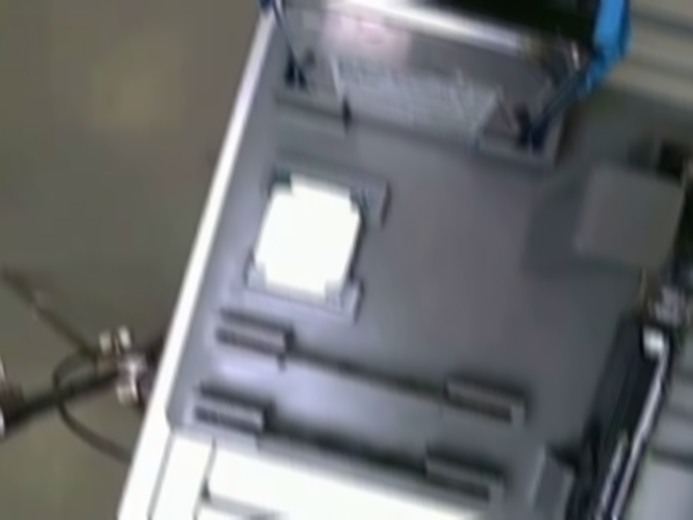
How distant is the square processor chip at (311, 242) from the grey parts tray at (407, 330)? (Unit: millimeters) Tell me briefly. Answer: Best guess: 62 mm.
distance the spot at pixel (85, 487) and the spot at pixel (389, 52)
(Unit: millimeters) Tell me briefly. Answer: Around 1153 mm.
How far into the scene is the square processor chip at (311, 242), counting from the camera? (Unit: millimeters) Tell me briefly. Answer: Roughly 355 mm from the viewpoint.
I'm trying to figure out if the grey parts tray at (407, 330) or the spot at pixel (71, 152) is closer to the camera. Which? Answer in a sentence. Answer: The nearer one is the grey parts tray at (407, 330).
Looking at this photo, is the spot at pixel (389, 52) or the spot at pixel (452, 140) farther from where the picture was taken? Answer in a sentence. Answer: The spot at pixel (452, 140) is farther.
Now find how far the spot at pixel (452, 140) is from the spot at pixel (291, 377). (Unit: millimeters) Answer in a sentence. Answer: I get 136 mm.
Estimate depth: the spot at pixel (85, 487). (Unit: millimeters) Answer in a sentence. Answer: It's roughly 1235 mm from the lens.
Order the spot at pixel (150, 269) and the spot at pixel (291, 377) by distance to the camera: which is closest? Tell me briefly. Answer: The spot at pixel (291, 377), I think.
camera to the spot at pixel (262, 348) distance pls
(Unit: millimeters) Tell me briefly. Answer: Approximately 345 mm.
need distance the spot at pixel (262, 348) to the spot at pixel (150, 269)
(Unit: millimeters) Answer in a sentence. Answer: It's about 947 mm.
